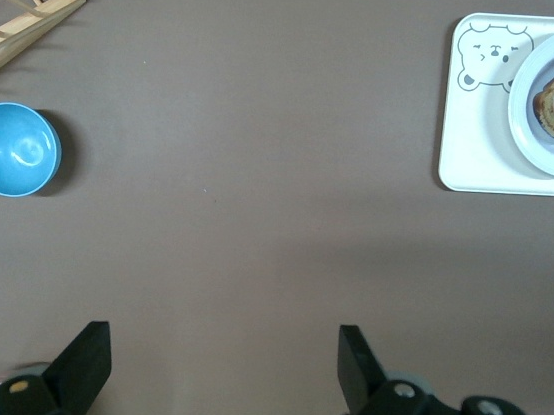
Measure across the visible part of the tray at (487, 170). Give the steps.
Physical size ≈ 26.7 cm
Edge pixels: (502, 192), (511, 15)
Size in pixels = sqrt((511 - 502)^2 + (192 - 15)^2) = 177 px
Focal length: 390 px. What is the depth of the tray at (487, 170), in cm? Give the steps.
Depth = focal length * physical size / size in pixels = 390 * 26.7 / 177 = 58.8 cm
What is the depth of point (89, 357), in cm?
13.0
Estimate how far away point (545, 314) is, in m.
0.628
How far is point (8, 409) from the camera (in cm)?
9.5
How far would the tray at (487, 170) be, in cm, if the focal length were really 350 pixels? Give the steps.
Depth = focal length * physical size / size in pixels = 350 * 26.7 / 177 = 52.8 cm
